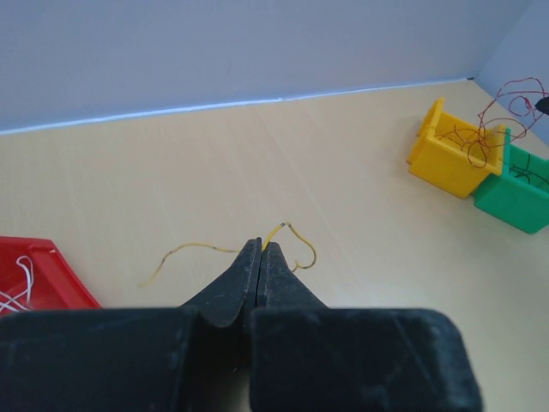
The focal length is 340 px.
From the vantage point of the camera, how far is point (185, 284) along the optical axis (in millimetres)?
372

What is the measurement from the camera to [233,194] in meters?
0.461

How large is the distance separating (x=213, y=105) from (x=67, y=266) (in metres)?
0.349

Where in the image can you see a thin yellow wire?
[298, 236]

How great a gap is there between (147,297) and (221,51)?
0.365 metres

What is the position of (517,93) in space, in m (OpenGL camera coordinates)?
(0.557, 0.270, -0.769)

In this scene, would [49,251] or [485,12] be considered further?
[485,12]

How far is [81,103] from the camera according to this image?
0.471 metres

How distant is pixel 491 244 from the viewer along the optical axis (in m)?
0.508

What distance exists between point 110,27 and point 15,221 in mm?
257

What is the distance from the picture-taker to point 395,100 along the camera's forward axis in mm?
693

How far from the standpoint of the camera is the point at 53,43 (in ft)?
1.307

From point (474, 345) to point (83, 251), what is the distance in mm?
470

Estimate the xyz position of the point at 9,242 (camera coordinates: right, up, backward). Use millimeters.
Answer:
(-239, -28, -296)

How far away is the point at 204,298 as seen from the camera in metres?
0.085

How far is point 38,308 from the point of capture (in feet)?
1.055

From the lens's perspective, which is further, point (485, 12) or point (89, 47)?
point (485, 12)

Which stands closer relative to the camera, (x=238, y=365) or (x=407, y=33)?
(x=238, y=365)
